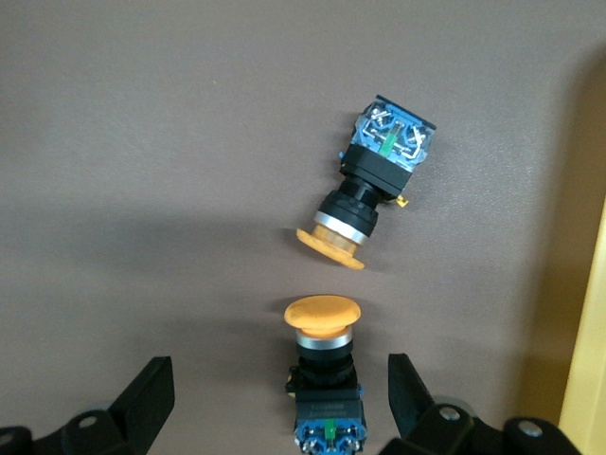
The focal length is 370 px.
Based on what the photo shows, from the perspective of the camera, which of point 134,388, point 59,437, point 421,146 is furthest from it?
point 421,146

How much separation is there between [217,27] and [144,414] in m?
0.194

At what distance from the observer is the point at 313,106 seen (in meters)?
0.202

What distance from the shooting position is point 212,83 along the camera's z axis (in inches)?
8.09

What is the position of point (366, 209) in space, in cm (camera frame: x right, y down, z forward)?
(3.0, -0.9, 17.6)

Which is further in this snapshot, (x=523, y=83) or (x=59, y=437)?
(x=523, y=83)

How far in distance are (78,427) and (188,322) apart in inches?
4.39

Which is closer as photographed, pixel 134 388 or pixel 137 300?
pixel 134 388

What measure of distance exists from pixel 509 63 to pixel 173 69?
0.184m

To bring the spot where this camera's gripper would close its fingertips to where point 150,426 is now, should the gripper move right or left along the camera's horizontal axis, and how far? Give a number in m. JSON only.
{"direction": "left", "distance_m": 0.043}

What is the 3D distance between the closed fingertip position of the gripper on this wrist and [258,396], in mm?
63

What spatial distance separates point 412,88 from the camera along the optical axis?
19.8 cm

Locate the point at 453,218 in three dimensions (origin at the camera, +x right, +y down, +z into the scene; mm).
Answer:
(80, -6, 199)

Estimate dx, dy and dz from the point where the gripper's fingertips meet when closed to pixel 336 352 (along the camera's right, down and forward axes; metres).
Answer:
(0.026, 0.000, 0.015)

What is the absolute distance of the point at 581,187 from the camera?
0.190 m

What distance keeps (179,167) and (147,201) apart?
2.7 centimetres

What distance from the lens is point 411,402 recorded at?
11.4 cm

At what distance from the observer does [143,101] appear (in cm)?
20.9

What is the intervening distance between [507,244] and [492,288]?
25 mm

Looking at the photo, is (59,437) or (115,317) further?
(115,317)

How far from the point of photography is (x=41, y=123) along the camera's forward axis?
21.3 centimetres

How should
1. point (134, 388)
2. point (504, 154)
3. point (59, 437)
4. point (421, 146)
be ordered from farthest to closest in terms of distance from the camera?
point (504, 154) → point (421, 146) → point (134, 388) → point (59, 437)

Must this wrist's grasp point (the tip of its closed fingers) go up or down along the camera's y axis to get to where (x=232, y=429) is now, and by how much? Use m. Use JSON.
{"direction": "down", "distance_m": 0.058}

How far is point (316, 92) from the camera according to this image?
0.202 m

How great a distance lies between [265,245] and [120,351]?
4.25 inches

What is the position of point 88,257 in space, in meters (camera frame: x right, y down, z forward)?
(-0.128, 0.017, 0.215)

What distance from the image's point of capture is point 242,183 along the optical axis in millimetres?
207
